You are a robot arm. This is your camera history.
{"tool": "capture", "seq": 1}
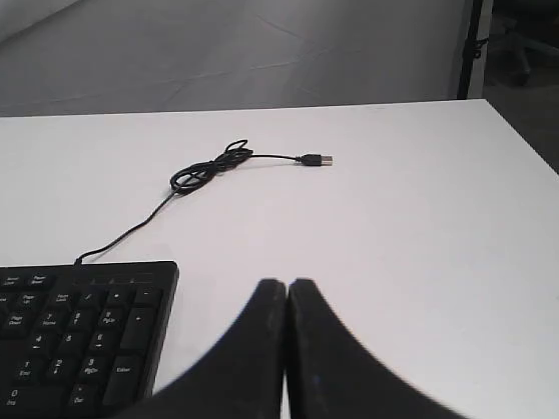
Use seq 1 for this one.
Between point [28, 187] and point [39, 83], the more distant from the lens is point [39, 83].
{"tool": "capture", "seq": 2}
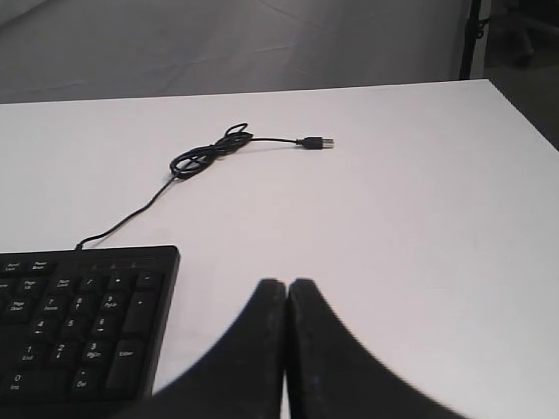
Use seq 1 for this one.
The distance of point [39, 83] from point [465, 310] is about 104.9 cm.
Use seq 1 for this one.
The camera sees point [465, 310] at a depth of 36.1 cm.
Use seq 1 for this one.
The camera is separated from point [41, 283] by 35.7 cm.
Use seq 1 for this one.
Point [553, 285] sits 37.9 cm from the camera.
